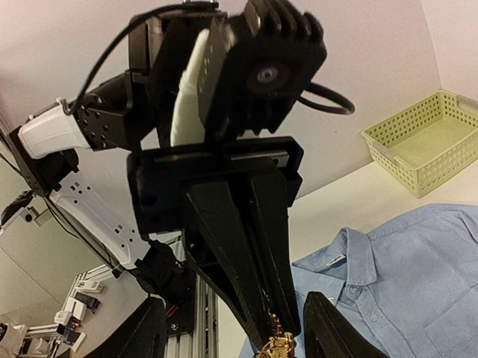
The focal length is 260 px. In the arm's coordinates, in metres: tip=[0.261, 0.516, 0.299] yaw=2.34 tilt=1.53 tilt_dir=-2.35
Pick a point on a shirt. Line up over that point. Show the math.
Shirt: pixel (402, 280)
Where the gripper would land: (241, 318)
Offset right in the picture ≈ 0.140 m
Offset up in the picture ≈ 0.137 m
Picture right, in the arm's axes = (cos(yaw), sin(yaw)) = (cos(2.34), sin(2.34)) = (-0.696, 0.718)
Picture up, in the arm's axes = (-sin(yaw), cos(yaw)) = (-0.718, -0.696)
Move = offset right × picture right + offset up × picture up = 0.140 × (-0.696, 0.718) + 0.137 × (-0.718, -0.696) = (-0.196, 0.005) m
Target = tip + move = (0.261, 0.516) + (-0.196, 0.005) = (0.065, 0.521) m
Length of the move = √((-0.196)² + 0.005²) = 0.196 m
Lined up before the move (within 0.02 m)? 0.196 ≥ 0.02, so no
